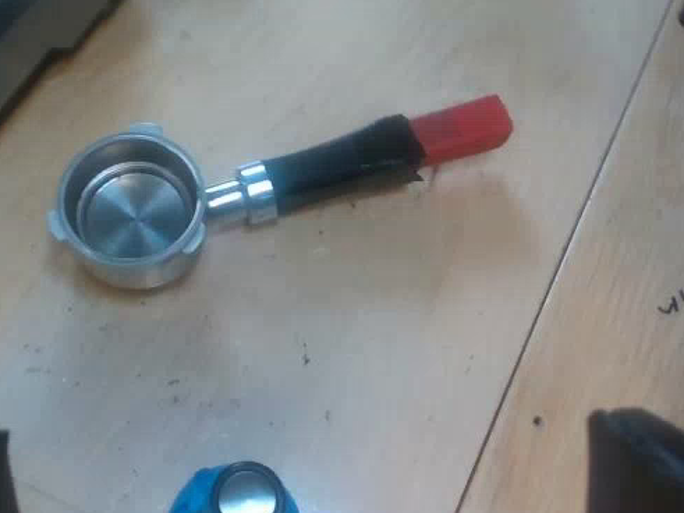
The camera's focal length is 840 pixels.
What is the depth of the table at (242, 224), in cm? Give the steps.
Real size ≈ 25.3 cm
Opposite edges: (5, 125), (522, 341)
Size in pixels = sqrt((522 - 5)^2 + (341 - 125)^2) = 560 px
Depth = focal length * real size / size in pixels = 840 * 25.3 / 560 = 38.0 cm
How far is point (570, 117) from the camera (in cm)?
42.8
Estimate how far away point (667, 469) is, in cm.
9.7
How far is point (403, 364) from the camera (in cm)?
36.3
